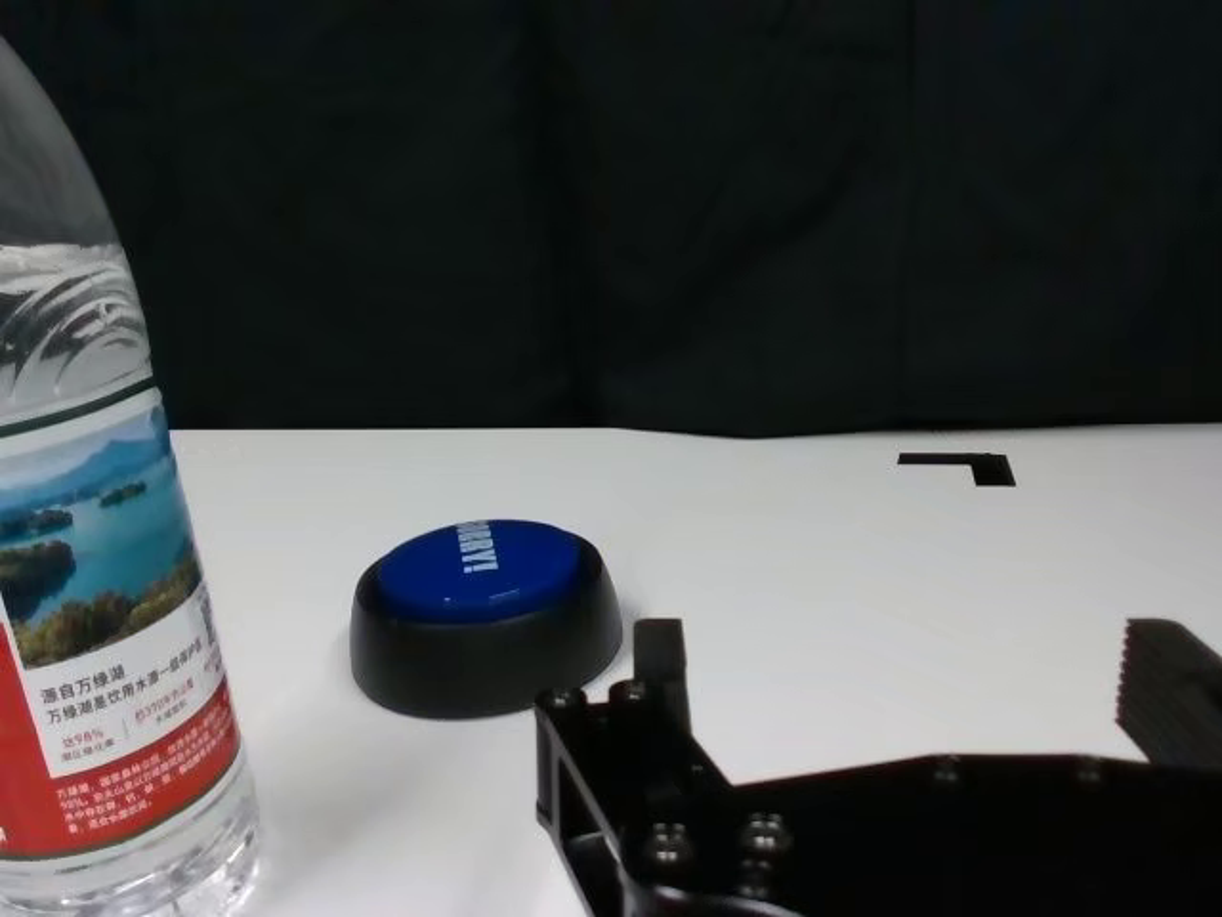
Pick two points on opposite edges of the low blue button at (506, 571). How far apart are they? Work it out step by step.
Real size ≈ 6.4 cm
Endpoints: (377, 571), (577, 571)
Size in the image = 577 - 377 = 200 px
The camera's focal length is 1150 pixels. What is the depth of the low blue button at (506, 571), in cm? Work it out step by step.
Distance = focal length × real size / size in the image = 1150 × 6.4 / 200 = 36.8 cm
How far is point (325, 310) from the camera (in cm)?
60.6
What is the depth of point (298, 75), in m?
0.55
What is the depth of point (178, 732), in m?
0.25
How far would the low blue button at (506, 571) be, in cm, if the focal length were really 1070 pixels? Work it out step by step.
Distance = focal length × real size / size in the image = 1070 × 6.4 / 200 = 34.2 cm
